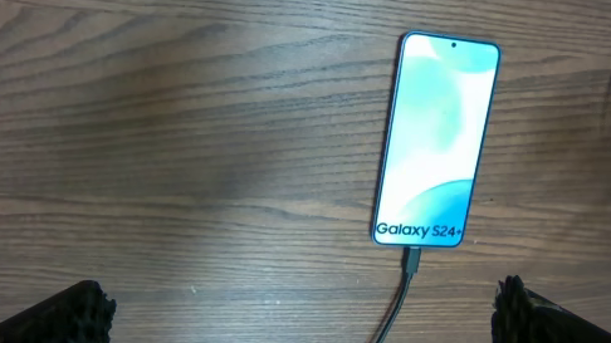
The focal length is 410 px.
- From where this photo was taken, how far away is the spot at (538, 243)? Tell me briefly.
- Along the camera's viewing axis, the spot at (538, 243) is 0.348m out.
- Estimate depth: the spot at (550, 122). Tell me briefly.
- The depth of the spot at (550, 122) is 0.320m.
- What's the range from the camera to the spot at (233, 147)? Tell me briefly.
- The spot at (233, 147) is at a depth of 0.286m.
